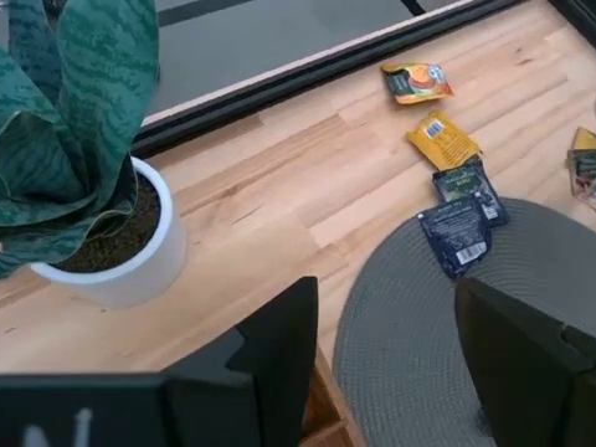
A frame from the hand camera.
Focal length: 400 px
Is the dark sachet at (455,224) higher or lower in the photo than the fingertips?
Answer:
In the photo, the dark sachet at (455,224) appears higher than the fingertips.
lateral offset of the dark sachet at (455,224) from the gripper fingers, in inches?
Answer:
Close to 3.5 in right.
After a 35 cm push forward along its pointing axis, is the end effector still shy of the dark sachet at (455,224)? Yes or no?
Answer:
No
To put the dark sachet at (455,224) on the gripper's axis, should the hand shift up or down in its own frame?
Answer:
In the gripper frame, pointing straight at the dark sachet at (455,224) requires the gripper to move down.
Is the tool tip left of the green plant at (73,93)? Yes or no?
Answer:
No
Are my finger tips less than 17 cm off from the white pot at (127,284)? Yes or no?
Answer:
No
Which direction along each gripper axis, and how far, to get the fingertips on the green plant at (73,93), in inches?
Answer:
Go 5.8 in left, 2.0 in up and 4.4 in forward.
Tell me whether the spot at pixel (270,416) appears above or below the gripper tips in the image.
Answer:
The spot at pixel (270,416) appears below the gripper tips in the image.
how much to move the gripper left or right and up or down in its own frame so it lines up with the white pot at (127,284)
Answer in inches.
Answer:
Aligning the claw with the white pot at (127,284) in gripper coordinates takes 6.5 in left and 3.0 in down.
